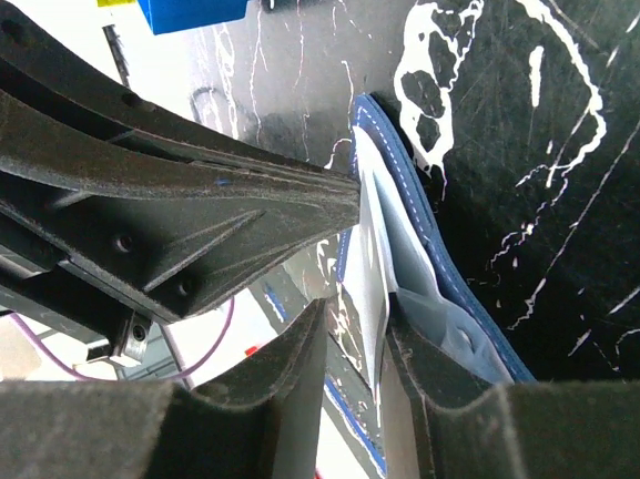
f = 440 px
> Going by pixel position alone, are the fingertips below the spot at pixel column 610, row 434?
No.
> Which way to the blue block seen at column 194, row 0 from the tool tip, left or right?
Left.
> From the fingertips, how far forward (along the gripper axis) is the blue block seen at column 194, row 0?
About 0.091 m.
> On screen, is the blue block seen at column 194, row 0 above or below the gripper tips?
Above.
